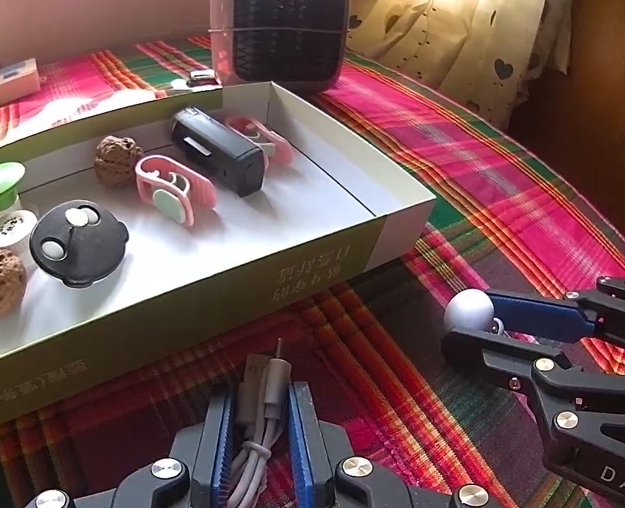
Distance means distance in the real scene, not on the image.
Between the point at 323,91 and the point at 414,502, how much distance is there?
33.1 cm

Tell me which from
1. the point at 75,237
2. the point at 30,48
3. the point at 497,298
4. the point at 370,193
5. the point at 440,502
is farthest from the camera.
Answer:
the point at 30,48

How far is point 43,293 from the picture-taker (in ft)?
0.433

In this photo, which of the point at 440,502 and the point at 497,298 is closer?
the point at 440,502

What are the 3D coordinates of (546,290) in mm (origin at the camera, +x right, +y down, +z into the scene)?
(145, 17, 203)

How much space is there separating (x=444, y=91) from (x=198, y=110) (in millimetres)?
672

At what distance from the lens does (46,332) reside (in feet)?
0.392

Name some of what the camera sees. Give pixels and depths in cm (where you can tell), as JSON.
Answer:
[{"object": "coiled cable", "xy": [256, 433]}, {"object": "box", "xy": [401, 222], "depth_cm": 16.3}]

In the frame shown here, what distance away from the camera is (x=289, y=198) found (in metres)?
0.206

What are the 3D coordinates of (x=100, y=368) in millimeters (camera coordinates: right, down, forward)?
(-68, 36, 104)

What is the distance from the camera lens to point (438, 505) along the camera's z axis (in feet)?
0.220

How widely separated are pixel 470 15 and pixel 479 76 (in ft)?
0.618

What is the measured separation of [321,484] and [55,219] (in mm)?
143

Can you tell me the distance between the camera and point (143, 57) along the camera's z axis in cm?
38.1

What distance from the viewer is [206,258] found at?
16.4 cm

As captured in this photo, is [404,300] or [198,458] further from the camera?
[404,300]

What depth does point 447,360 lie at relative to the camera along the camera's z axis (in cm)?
15.2

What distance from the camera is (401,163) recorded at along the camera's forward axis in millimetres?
265
